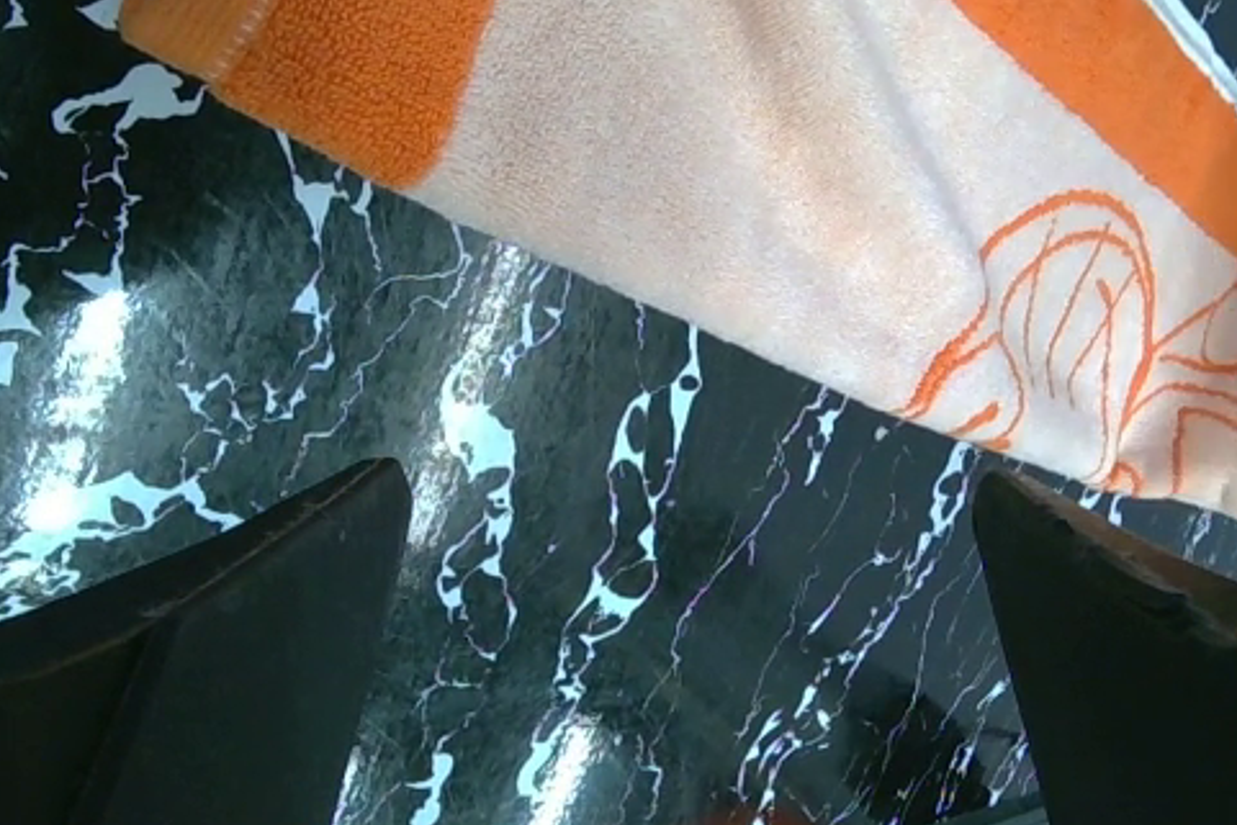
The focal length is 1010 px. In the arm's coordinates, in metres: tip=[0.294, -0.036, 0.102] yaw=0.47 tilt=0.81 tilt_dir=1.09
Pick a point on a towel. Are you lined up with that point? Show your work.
Towel: at (726, 145)
Where the gripper would land if lowered vertically: (409, 304)
Offset right in the image ≈ 0.072 m
Offset up in the image ≈ 0.029 m
Image right, in the arm's axes = (cos(yaw), sin(yaw)) = (cos(0.47), sin(0.47)) = (0.892, 0.453)
Image up, in the arm's axes = (-sin(yaw), cos(yaw)) = (-0.453, 0.892)
Move = offset right × image right + offset up × image up = 0.072 × (0.892, 0.453) + 0.029 × (-0.453, 0.892) = (0.051, 0.058) m
New position = tip + move = (0.294, -0.036) + (0.051, 0.058) = (0.345, 0.022) m
Length of the move = √(0.051² + 0.058²) = 0.077 m
Lined up (within 0.02 m)? 0.077 ≥ 0.02, so no
